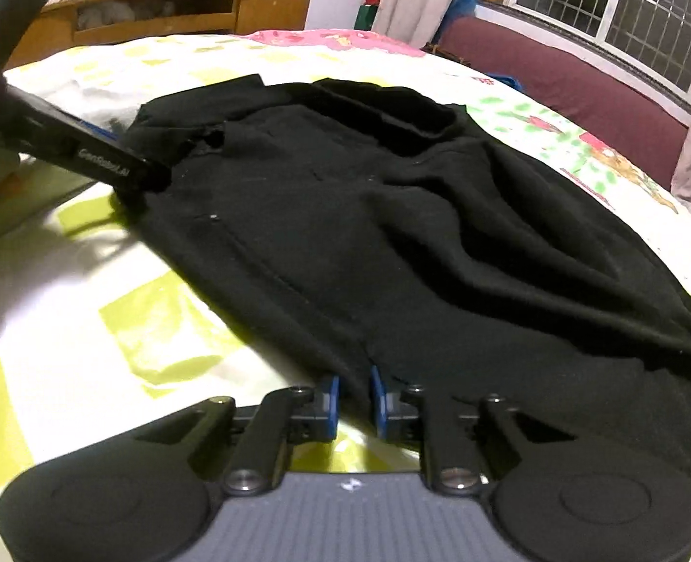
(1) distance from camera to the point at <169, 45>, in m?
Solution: 0.612 metres
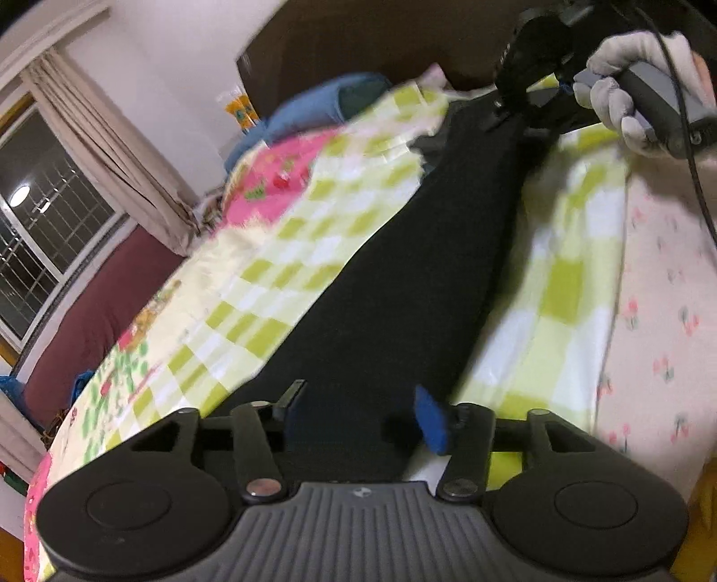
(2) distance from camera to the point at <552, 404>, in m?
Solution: 0.160 metres
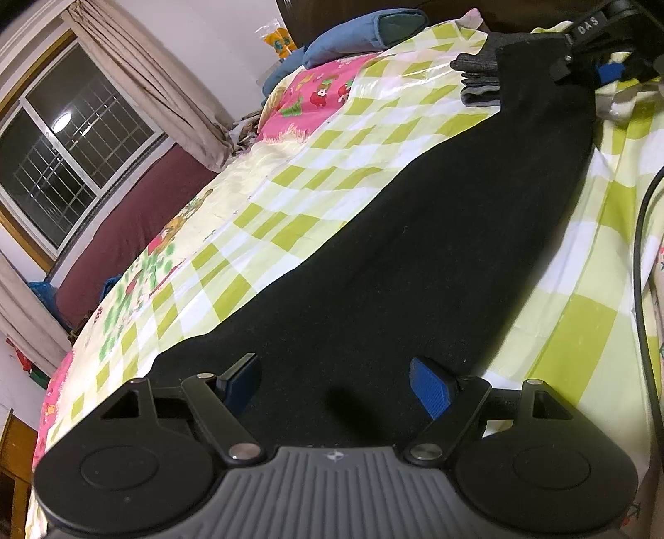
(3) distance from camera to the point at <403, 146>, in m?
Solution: 0.366 metres
